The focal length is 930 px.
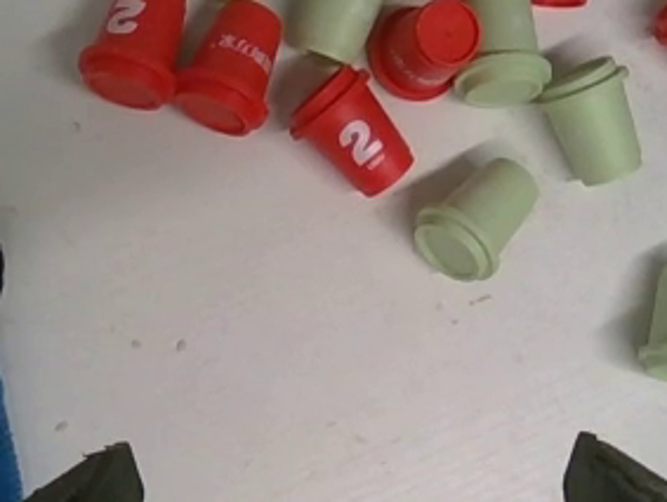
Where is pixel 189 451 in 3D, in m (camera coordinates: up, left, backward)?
(-0.077, 0.055, -0.350)

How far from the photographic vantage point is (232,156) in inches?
14.25

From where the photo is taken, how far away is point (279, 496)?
14.00 inches

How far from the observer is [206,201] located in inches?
14.12

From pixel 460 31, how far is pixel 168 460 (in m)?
0.193

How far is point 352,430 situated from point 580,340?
10.3 cm

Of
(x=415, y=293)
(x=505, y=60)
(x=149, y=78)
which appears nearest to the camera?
(x=149, y=78)

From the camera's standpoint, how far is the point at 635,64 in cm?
39.9

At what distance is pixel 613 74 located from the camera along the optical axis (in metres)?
0.361

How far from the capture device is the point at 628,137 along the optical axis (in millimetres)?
367

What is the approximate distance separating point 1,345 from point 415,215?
169 millimetres

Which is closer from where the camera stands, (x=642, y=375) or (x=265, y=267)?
(x=265, y=267)

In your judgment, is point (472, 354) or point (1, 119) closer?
point (1, 119)

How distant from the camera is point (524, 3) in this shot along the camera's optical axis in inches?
14.32

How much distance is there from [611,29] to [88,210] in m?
0.228

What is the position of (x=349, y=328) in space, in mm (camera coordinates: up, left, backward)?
(-31, -6, -366)

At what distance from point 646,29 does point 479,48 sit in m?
0.090

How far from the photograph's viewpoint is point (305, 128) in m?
0.346

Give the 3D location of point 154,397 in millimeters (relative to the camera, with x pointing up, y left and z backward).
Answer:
(-56, 69, -349)

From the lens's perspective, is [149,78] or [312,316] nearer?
[149,78]

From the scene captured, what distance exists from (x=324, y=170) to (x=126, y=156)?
0.077m

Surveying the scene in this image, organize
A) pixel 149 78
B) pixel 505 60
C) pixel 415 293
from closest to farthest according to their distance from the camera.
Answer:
pixel 149 78 → pixel 505 60 → pixel 415 293

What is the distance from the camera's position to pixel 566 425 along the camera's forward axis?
381mm
